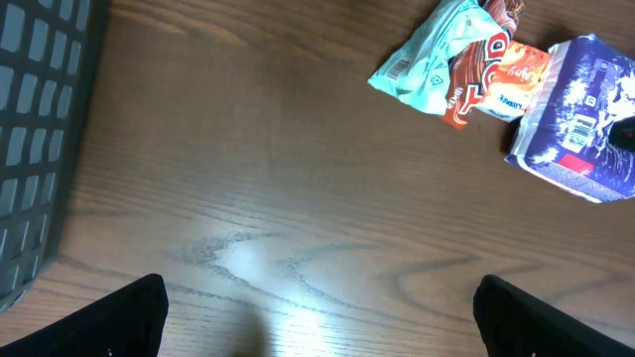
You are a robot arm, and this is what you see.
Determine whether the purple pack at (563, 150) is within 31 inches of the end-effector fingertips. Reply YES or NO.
YES

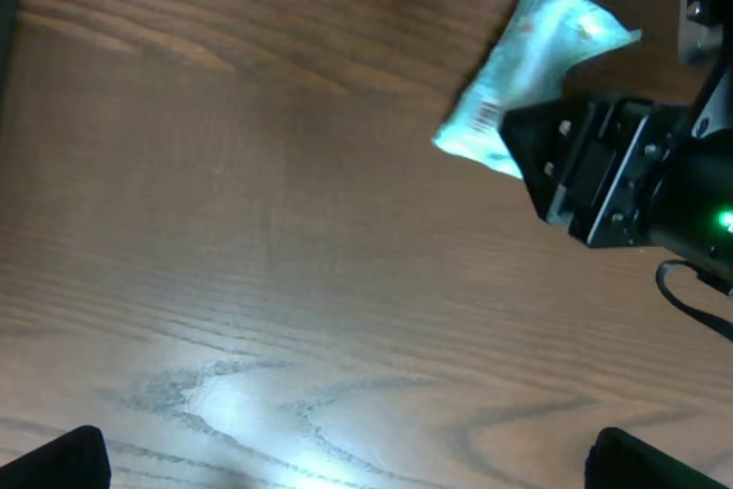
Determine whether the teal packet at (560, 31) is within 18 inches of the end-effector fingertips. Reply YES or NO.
YES

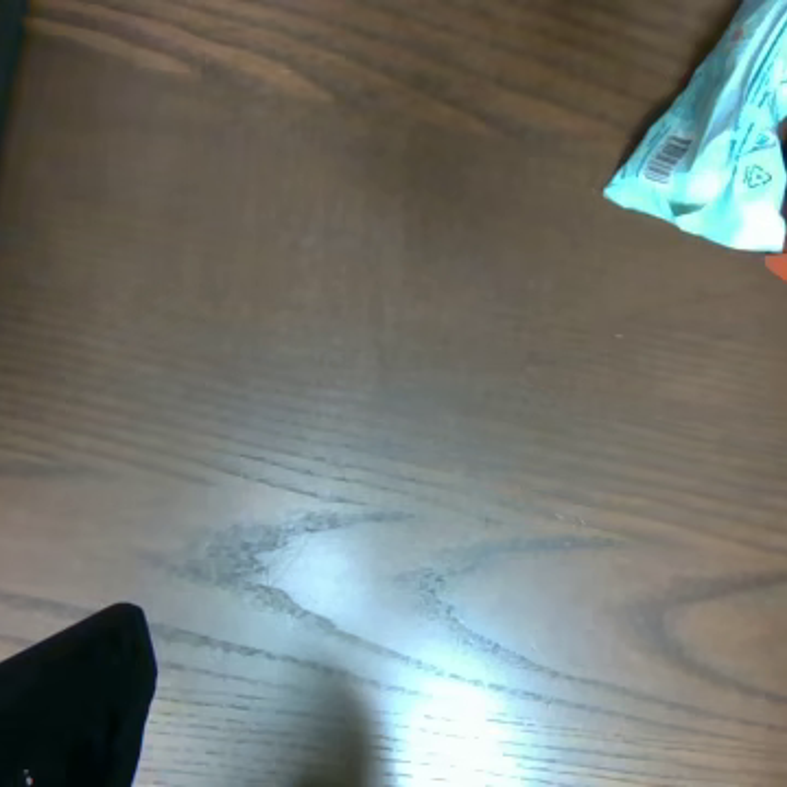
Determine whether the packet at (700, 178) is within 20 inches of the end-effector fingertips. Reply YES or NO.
YES

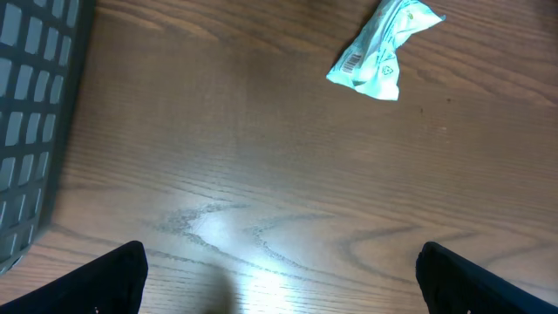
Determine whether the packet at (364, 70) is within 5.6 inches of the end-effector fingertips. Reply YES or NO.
NO

